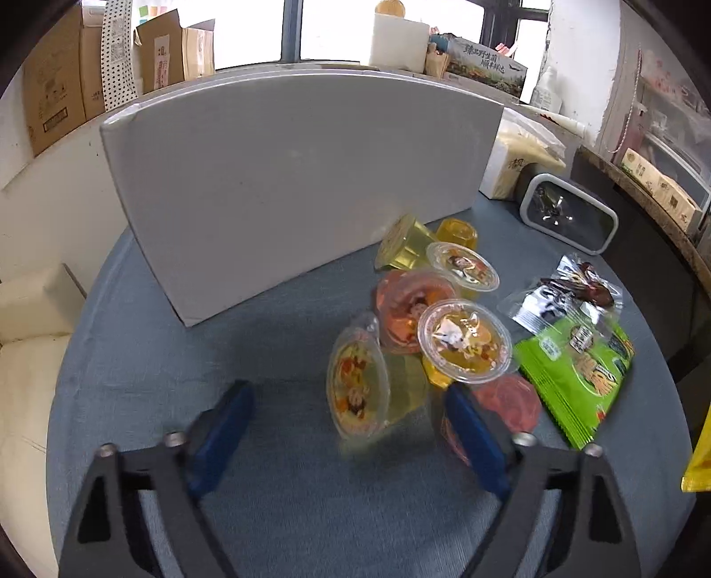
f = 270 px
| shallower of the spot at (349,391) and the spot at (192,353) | the spot at (349,391) |
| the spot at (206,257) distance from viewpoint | 119 millimeters |
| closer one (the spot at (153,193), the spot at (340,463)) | the spot at (153,193) |
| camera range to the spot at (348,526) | 87 millimeters |
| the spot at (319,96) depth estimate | 94 millimeters |
